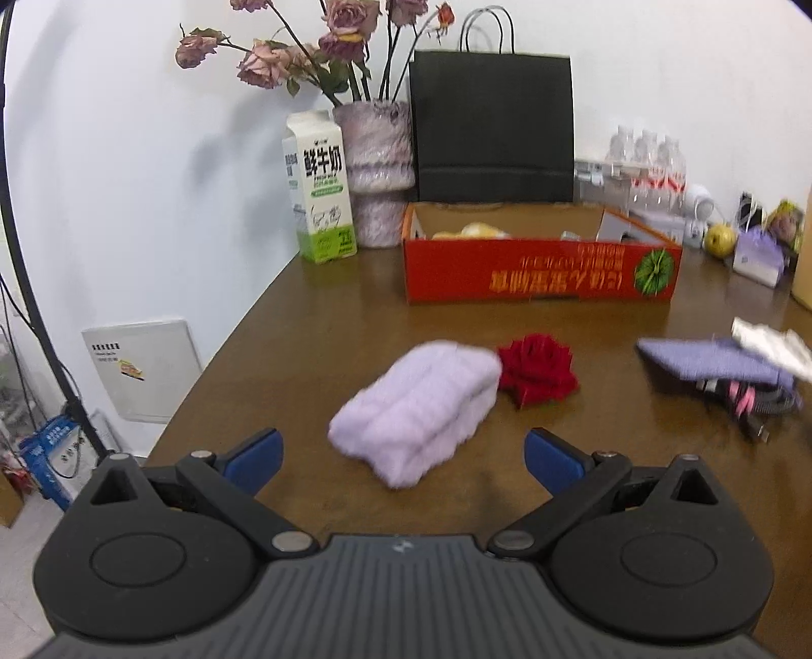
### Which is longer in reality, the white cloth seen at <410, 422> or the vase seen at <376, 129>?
The vase

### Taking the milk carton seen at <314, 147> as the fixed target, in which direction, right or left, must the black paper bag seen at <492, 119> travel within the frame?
Left

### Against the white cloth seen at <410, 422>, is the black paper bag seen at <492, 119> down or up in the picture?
Up

